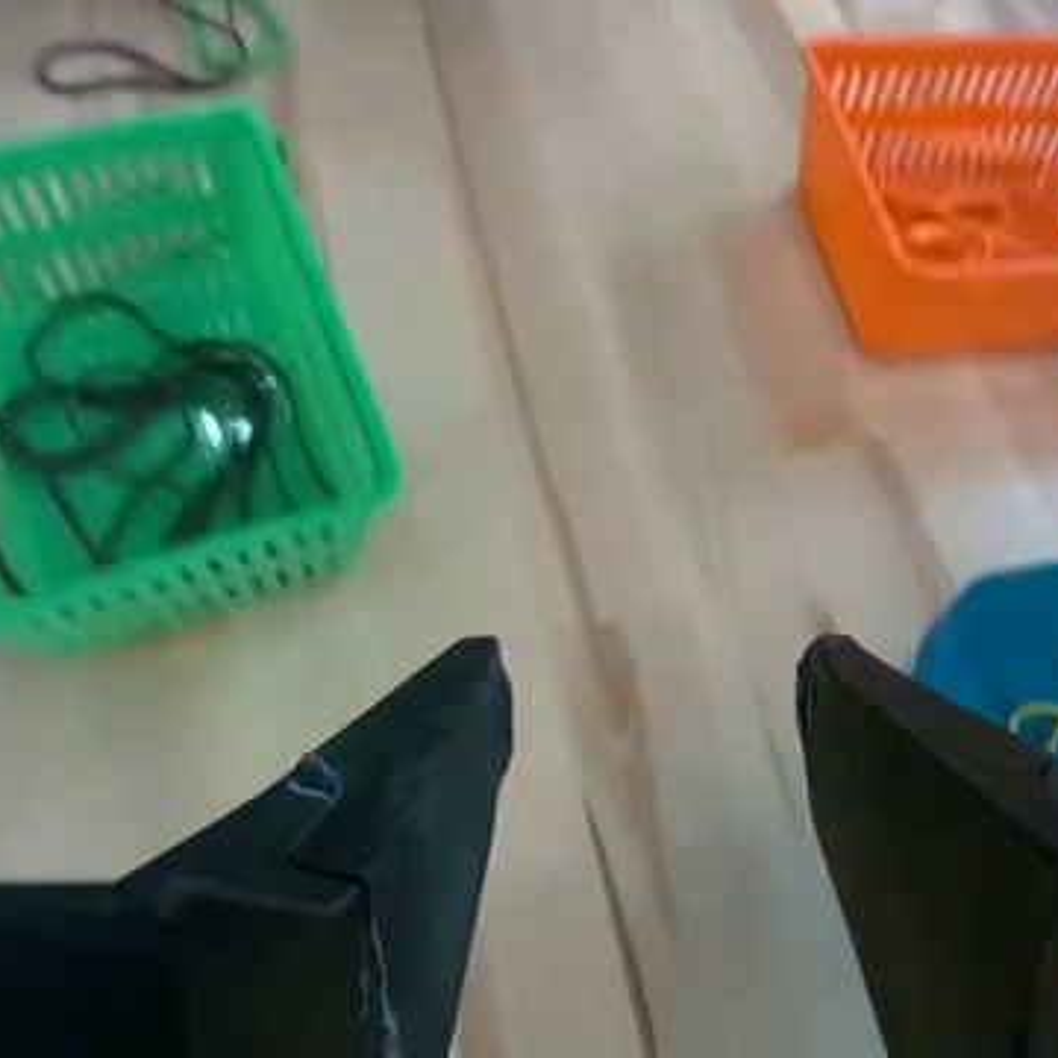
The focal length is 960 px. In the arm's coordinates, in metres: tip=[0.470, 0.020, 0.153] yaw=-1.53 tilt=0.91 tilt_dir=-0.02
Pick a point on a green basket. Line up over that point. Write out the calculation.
Green basket: pixel (142, 210)
Spot straight below the gripper: (574, 915)
Offset right in the image: about -0.142 m
Offset up in the image: about 0.202 m
Image right, in the arm's axes = (cos(yaw), sin(yaw)) = (cos(-1.53), sin(-1.53)) = (0.041, -0.999)
Image up, in the arm's axes = (-sin(yaw), cos(yaw)) = (0.999, 0.041)
Move = offset right * image right + offset up * image up = -0.142 * (0.041, -0.999) + 0.202 * (0.999, 0.041) = (0.196, 0.150) m
Goal = tip + move = (0.470, 0.020) + (0.196, 0.150) = (0.666, 0.170) m
Distance to move = sqrt(0.196^2 + 0.150^2) = 0.247 m
Lined up already (within 0.02 m)? 0.247 >= 0.02, so no
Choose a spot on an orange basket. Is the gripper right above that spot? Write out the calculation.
Orange basket: pixel (1041, 201)
Spot straight below the gripper: (574, 915)
Offset right in the image: about 0.192 m
Offset up in the image: about 0.276 m
Image right, in the arm's axes = (cos(yaw), sin(yaw)) = (cos(-1.53), sin(-1.53)) = (0.041, -0.999)
Image up, in the arm's axes = (-sin(yaw), cos(yaw)) = (0.999, 0.041)
Move = offset right * image right + offset up * image up = 0.192 * (0.041, -0.999) + 0.276 * (0.999, 0.041) = (0.284, -0.180) m
Goal = tip + move = (0.470, 0.020) + (0.284, -0.180) = (0.754, -0.160) m
Distance to move = sqrt(0.284^2 + (-0.180)^2) = 0.336 m
Lined up (within 0.02 m)? 0.336 >= 0.02, so no
